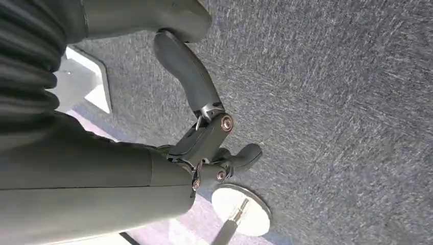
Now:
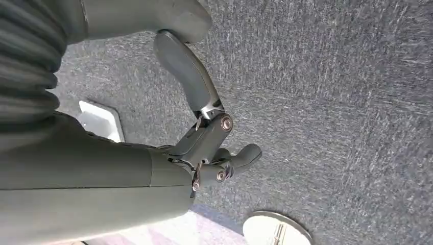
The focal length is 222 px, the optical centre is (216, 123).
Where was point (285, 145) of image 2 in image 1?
[264, 130]
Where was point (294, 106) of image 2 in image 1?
[279, 95]
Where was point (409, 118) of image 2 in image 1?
[377, 126]
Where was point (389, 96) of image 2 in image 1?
[365, 103]
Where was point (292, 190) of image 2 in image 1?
[262, 171]
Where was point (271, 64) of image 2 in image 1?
[265, 50]
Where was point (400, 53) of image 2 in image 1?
[385, 66]
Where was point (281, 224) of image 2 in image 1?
[246, 198]
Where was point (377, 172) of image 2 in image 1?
[339, 168]
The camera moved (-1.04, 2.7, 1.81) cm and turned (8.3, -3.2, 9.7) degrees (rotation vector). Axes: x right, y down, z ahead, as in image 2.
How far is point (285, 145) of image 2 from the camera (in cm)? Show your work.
In image 1: (264, 130)
Lens distortion: small
Without the rotation = (264, 130) rotated by (-8.3, 3.2, -9.7) degrees = (281, 153)
Disparity in y = 153 - 145 = 8 px, too small to triangulate
Estimated depth ≈ 73.2 cm
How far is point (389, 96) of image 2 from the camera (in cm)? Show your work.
In image 1: (365, 103)
Lens distortion: small
Without the rotation = (365, 103) rotated by (-8.3, 3.2, -9.7) degrees = (379, 108)
Disparity in y = 108 - 96 = 12 px
Pixels from centre = 108 - 123 = -15 px
Depth = (focal length × move down - pixels from centre × move ahead) / disparity = (222 × 2.7 - (-15) × 1.81) / 12 = (599.4 - (-27.15)) / 12 = 626.55 / 12 = 52.2 cm
